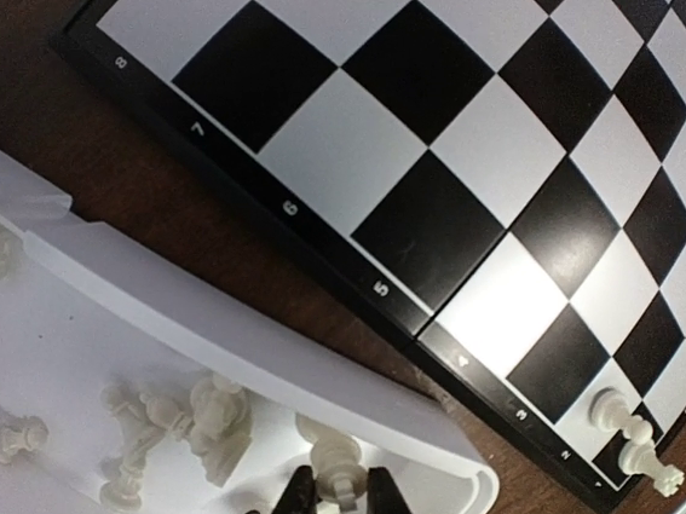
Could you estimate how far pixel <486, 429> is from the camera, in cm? Approximately 13.4 cm.
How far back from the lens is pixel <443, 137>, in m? The depth is 0.104 m.
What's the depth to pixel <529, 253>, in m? Somewhere near 0.110 m.
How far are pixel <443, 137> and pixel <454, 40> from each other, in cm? About 2.9 cm, straight-line.
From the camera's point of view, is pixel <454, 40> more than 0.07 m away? yes
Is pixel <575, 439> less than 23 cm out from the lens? yes
